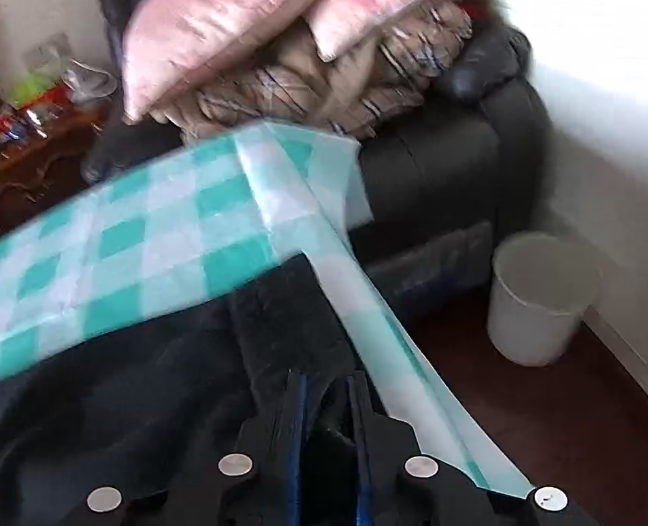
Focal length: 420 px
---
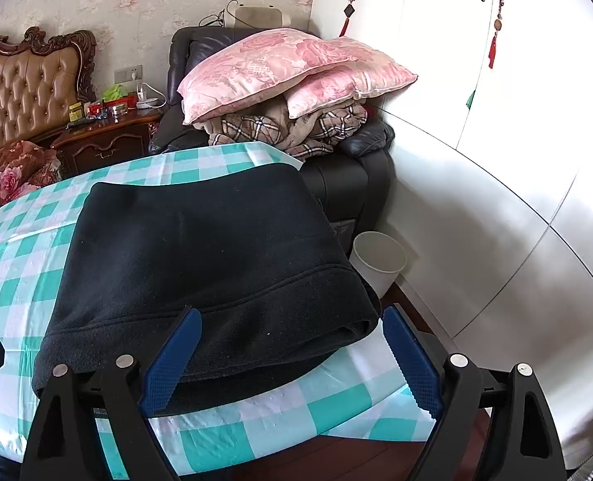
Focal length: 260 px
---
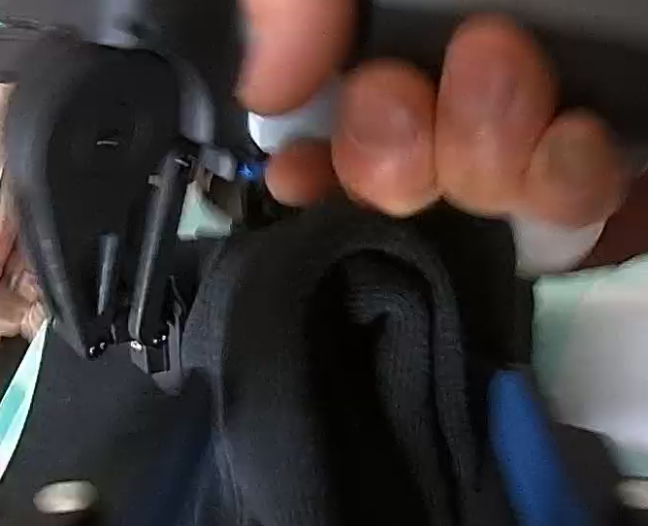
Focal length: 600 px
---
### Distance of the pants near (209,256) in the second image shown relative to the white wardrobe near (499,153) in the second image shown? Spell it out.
eighty-two centimetres

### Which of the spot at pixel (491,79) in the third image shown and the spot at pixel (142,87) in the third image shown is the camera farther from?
the spot at pixel (142,87) in the third image shown

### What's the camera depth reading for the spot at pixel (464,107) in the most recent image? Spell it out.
seven centimetres

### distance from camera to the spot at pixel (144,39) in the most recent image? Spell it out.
nine centimetres

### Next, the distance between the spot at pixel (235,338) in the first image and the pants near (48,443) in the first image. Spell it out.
fourteen centimetres

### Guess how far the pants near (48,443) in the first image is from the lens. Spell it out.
nineteen centimetres

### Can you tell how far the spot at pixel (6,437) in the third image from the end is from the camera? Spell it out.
twenty centimetres

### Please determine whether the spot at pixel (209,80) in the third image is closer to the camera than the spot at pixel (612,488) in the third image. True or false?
false

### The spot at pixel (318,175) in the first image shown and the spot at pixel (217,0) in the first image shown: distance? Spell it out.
thirty-five centimetres

